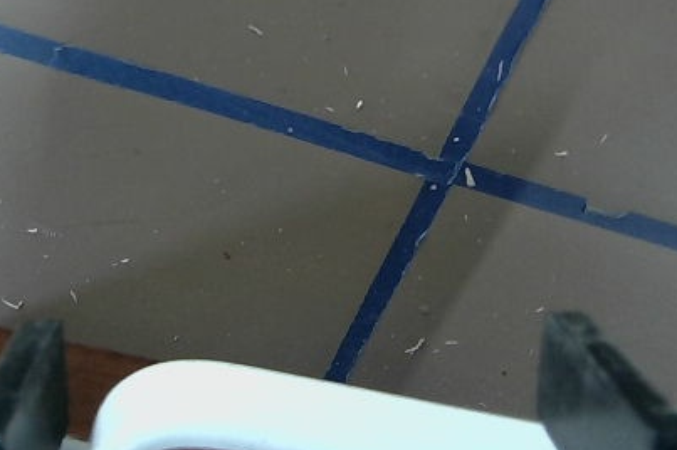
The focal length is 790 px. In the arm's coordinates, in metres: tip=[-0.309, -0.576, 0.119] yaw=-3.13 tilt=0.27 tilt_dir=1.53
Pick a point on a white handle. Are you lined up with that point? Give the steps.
White handle: at (246, 412)
Going straight down, the gripper lands at: (288, 83)
Error right in the picture ~ -0.010 m
Error up in the picture ~ -0.012 m
Picture right, in the arm's axes = (cos(yaw), sin(yaw)) = (cos(-3.13), sin(-3.13)) = (-1.000, -0.012)
Picture up, in the arm's axes = (-sin(yaw), cos(yaw)) = (0.012, -1.000)
Move = error right * picture right + error up * picture up = -0.010 * (-1.000, -0.012) + (-0.012) * (0.012, -1.000) = (0.010, 0.012) m
New position = tip + move = (-0.309, -0.576) + (0.010, 0.012) = (-0.299, -0.564) m
Distance to move = sqrt(0.010**2 + 0.012**2) = 0.016 m
Lined up (within 0.02 m)? 0.016 < 0.02, so yes
